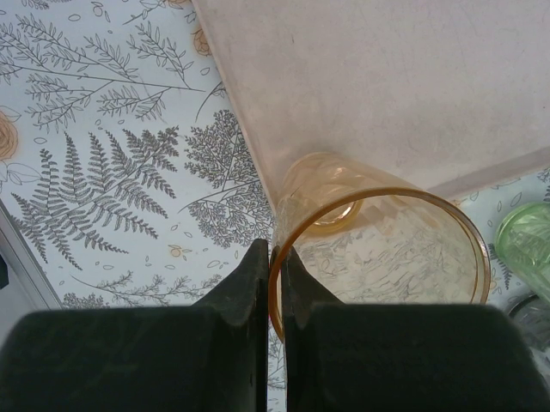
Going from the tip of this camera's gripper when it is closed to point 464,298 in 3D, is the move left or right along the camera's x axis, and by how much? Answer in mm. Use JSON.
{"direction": "right", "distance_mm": 78}

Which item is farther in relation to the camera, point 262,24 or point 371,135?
point 371,135

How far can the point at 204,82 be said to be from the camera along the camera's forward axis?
23.7cm

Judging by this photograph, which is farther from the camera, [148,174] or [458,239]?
[148,174]

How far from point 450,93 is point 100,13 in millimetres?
247

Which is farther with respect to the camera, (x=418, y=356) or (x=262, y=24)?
(x=262, y=24)

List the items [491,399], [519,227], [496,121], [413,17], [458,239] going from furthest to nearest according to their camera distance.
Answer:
[519,227] > [496,121] > [413,17] > [458,239] > [491,399]

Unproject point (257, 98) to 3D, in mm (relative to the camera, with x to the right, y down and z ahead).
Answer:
(-10, -76, 237)

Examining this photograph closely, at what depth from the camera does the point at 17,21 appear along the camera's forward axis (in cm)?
22.4

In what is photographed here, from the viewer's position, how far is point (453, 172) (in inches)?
10.03

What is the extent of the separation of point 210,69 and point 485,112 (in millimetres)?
201

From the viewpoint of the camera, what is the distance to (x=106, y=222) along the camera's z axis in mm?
267

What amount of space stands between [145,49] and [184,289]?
0.616 feet

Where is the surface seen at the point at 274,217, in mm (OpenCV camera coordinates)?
(2, 9, 267)

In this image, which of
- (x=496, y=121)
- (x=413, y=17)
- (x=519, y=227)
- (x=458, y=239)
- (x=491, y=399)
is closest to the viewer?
(x=491, y=399)

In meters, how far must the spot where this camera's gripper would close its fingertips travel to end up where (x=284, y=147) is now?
0.116

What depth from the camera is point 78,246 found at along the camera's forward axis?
0.273 m

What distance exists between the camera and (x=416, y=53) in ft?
0.754

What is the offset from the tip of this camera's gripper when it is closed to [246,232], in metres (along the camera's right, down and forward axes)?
(-0.022, 0.002, 0.121)

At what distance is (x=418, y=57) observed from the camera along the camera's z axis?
0.230 meters

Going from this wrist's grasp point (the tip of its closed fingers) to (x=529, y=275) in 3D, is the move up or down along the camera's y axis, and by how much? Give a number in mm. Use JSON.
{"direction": "down", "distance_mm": 38}

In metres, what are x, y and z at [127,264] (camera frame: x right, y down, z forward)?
(-0.119, 0.048, 0.278)

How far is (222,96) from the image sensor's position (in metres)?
0.240

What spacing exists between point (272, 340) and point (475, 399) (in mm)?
293

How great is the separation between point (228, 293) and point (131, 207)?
0.203 m

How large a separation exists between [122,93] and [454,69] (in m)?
0.234

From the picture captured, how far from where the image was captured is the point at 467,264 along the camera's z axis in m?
0.133
